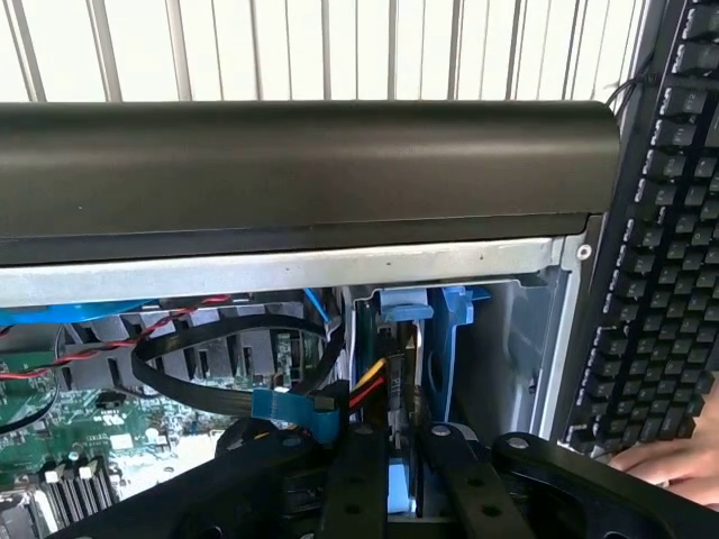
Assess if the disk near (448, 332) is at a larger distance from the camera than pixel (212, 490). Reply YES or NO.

YES.

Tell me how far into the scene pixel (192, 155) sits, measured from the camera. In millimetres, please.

Pixel (192, 155) sits about 108mm away.

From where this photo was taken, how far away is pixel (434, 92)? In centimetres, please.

It's roughly 27.9cm from the lens.

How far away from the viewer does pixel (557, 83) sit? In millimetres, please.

Close to 289mm.

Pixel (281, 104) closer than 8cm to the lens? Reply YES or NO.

NO.

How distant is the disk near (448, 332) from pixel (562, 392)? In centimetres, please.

I'd say 4.9cm.

